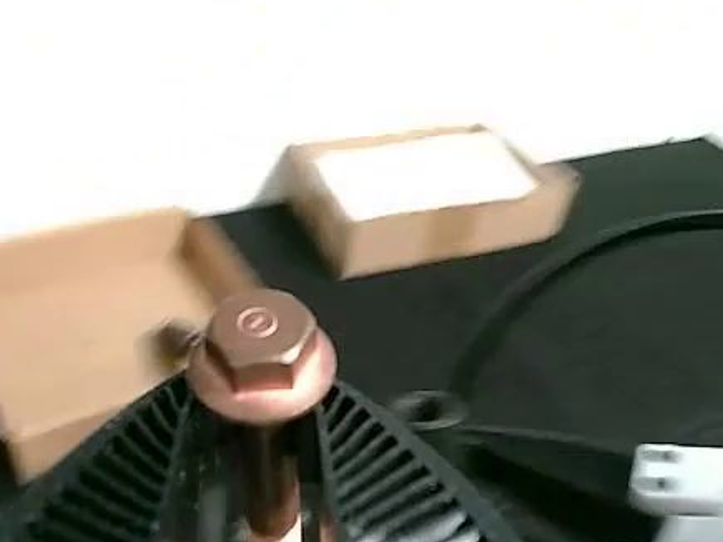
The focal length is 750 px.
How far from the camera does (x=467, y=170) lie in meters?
0.58

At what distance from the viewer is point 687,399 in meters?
0.47

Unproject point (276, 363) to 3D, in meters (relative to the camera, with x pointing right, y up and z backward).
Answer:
(-0.012, -0.013, -0.105)

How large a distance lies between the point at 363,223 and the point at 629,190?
0.949 feet

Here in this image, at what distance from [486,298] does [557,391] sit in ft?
0.27

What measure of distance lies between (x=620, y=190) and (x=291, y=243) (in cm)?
30.3

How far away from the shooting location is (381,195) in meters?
0.53

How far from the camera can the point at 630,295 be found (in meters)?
0.54

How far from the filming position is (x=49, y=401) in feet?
1.27

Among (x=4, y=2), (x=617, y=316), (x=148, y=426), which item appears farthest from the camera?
(x=617, y=316)

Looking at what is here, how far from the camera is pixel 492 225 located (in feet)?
1.78

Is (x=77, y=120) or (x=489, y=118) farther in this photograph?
(x=489, y=118)

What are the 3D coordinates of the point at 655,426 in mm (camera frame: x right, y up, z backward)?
(168, -89, -450)

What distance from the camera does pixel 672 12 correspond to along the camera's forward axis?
2.098ft

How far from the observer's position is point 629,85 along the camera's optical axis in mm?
672

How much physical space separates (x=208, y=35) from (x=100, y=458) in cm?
41.8

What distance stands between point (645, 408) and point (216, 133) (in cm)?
32.4

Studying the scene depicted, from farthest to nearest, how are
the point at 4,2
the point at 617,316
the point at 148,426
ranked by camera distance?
the point at 617,316 > the point at 4,2 > the point at 148,426

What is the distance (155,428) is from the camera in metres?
0.11

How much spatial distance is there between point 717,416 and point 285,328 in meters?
0.43

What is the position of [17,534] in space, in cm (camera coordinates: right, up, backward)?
(-3.9, -3.0, -8.3)

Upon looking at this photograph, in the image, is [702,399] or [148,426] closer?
[148,426]

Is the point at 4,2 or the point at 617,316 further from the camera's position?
the point at 617,316
